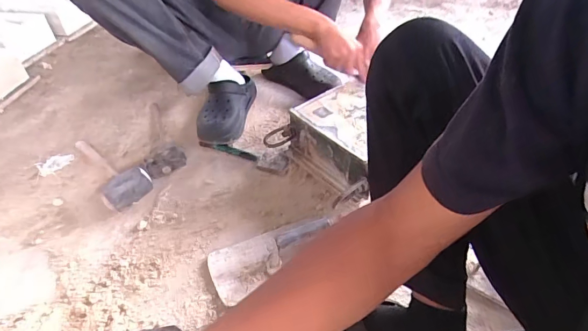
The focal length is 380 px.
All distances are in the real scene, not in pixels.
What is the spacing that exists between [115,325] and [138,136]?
1.623 ft

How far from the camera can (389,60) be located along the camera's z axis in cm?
49.5

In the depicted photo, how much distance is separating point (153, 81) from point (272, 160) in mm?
521

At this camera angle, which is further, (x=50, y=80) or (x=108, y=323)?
(x=50, y=80)

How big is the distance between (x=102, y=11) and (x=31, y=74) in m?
0.66

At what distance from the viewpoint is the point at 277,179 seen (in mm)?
867

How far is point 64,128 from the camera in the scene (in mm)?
1003

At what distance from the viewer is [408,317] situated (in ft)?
1.66

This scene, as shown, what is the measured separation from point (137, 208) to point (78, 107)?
17.05 inches

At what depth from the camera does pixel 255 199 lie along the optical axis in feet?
2.71

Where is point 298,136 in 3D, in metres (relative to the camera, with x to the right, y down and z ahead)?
(0.011, -0.067, 0.883)

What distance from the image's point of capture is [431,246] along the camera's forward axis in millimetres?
338

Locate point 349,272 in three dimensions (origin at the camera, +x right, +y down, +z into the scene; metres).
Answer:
(0.048, 0.092, 0.326)

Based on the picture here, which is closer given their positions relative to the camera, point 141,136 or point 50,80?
point 141,136

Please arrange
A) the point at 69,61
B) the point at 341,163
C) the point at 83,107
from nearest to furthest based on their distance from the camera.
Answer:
the point at 341,163, the point at 83,107, the point at 69,61

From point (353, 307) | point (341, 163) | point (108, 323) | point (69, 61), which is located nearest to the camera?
point (353, 307)

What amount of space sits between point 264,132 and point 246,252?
0.38 m

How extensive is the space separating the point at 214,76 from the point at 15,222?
0.54 meters

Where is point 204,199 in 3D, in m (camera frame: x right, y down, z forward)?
(-0.199, 0.076, 0.843)

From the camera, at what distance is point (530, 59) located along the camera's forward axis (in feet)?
0.78

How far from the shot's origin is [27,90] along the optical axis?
113.7cm

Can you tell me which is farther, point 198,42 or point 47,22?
point 47,22

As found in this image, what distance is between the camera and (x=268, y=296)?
32.7cm
